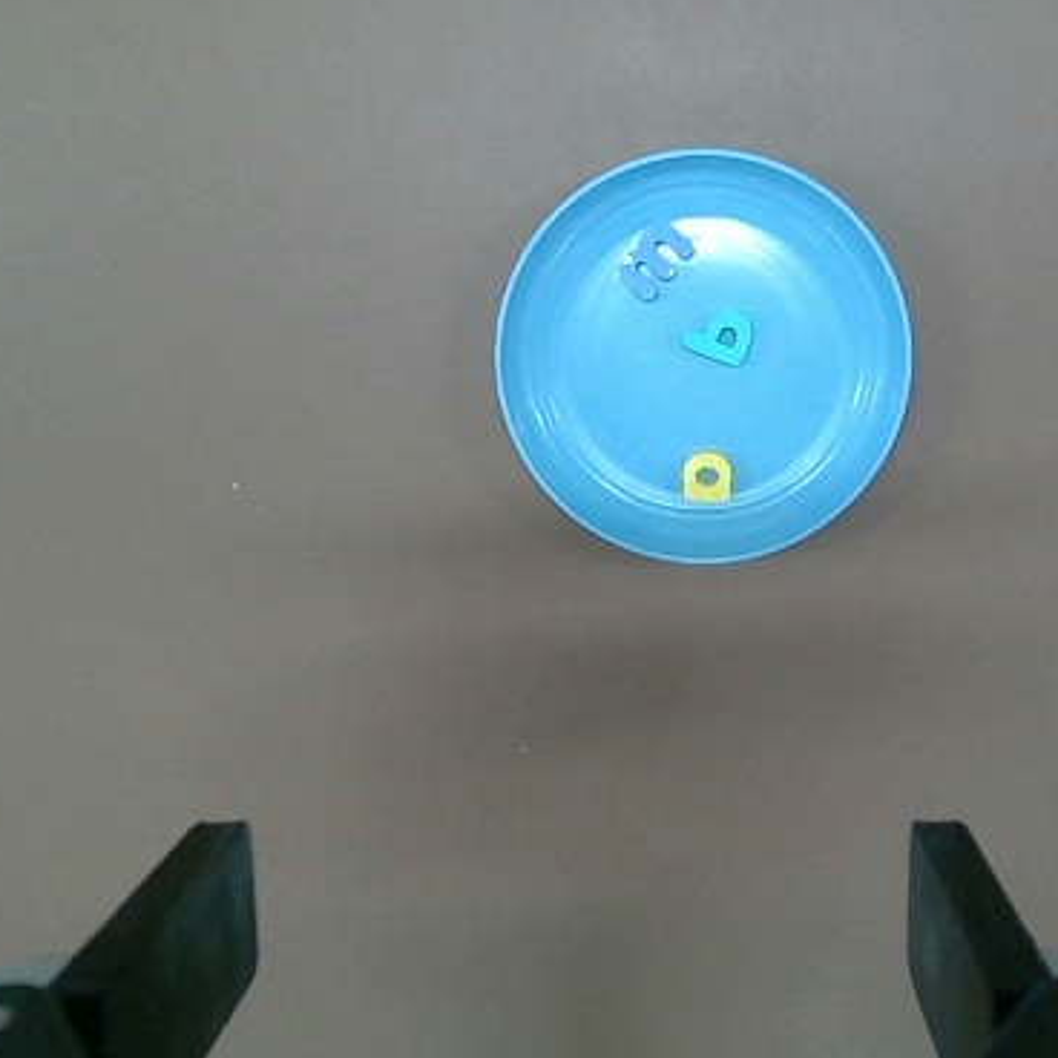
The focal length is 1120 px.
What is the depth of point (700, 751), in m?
0.582
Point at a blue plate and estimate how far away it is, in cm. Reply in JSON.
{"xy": [700, 349], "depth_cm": 54.2}
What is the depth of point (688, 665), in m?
0.576
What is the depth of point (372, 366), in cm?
55.8
